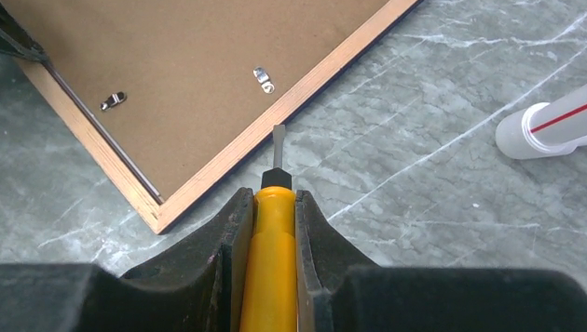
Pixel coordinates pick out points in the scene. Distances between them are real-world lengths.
### Say how far the spot at <209, 88> is from the spot at <176, 62>. Roughly is fine. Don't use digits.
Three centimetres.

### Taking depth into account, what's the distance between the spot at <47, 13> and the spot at <507, 14>? Roughly is fine. Don't use digits.
Thirty-eight centimetres.

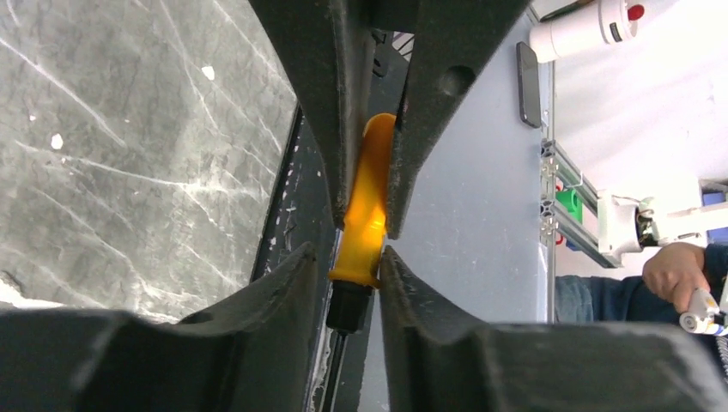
### Say how far the spot at <231, 200> is from the spot at <664, 150>. Roughly is fine. Don't use digits.
One hundred seventy-two centimetres.

### Taking depth into account, what's the distance between the spot at <369, 340> and the spot at <183, 212>? Roughly is fine. Don't use digits.
Twenty centimetres.

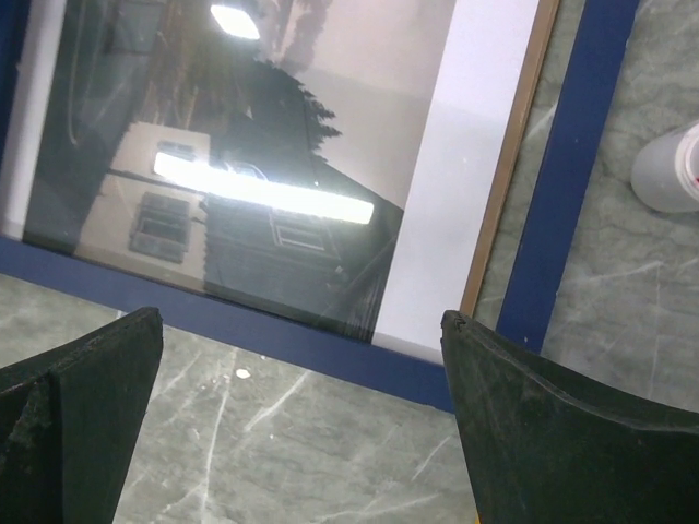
### Say how far the spot at <58, 171> is from the spot at <285, 150>. Roughly is fine. Don't use digits.
Fourteen centimetres.

### Taking depth into account, what's the distance between the spot at <517, 499> and the spot at <46, 66>? Roughly is fine. Don't use digits.
Thirty-three centimetres.

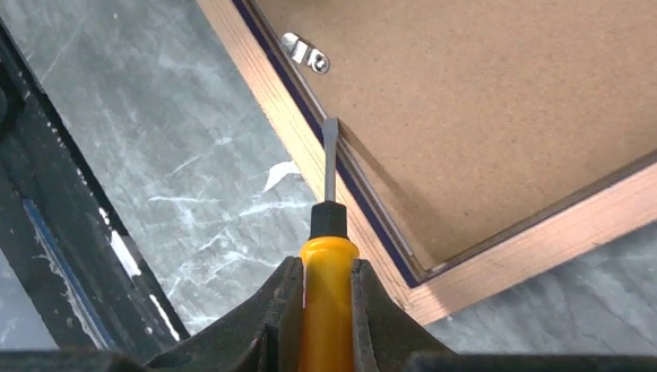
### Say how far the spot at <81, 285> is from the spot at <233, 355>. Roughly is fine. Don't use digits.
Twenty-nine centimetres.

### Taking depth into account, what's the distance between the spot at <627, 115> and the spot at <596, 22>? Roughly is fine. Don't use digits.
Three centimetres.

